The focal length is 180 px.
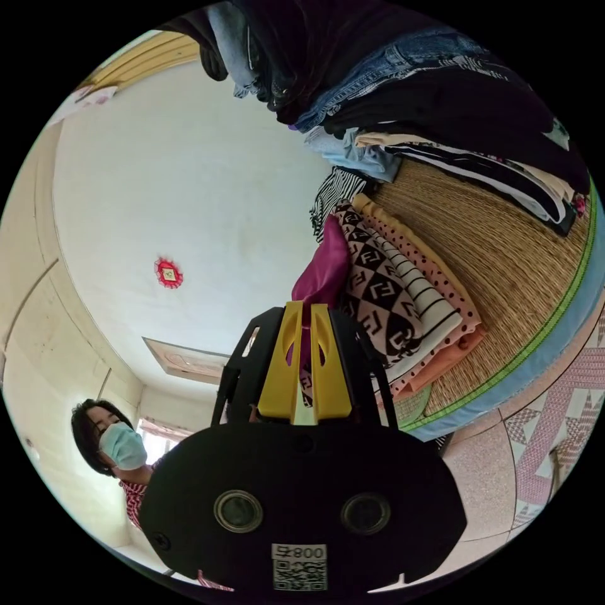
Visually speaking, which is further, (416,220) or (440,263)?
(416,220)

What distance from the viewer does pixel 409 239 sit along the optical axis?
32.6 cm

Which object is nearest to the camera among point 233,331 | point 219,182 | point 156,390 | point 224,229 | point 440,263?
point 440,263

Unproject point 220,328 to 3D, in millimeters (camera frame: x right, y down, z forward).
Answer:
(-811, 207, 1597)

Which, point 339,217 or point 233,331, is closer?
point 339,217

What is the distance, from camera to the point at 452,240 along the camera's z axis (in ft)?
0.939

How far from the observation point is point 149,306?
4.433 ft

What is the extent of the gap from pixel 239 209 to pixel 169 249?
2.001 ft

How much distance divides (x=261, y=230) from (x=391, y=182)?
0.780m

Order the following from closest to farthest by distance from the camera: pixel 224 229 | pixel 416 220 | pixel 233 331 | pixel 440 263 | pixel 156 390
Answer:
1. pixel 440 263
2. pixel 416 220
3. pixel 224 229
4. pixel 233 331
5. pixel 156 390

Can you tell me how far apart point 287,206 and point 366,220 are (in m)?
0.679

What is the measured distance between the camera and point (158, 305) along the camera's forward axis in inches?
53.36

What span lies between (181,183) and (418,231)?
47.98 inches

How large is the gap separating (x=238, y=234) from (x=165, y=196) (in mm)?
569

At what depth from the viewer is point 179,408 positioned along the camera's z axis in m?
2.789

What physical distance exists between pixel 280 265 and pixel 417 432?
1144 millimetres

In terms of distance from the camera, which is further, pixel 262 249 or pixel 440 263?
pixel 262 249

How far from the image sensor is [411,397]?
1.088ft

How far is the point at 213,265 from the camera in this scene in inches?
44.88

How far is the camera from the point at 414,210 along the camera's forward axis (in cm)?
40.2

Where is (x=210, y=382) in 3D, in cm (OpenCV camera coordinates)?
(-154.8, 125.6, 252.8)

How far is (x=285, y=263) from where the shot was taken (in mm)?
1181

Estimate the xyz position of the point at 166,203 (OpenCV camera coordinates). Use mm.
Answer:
(-884, -654, 807)
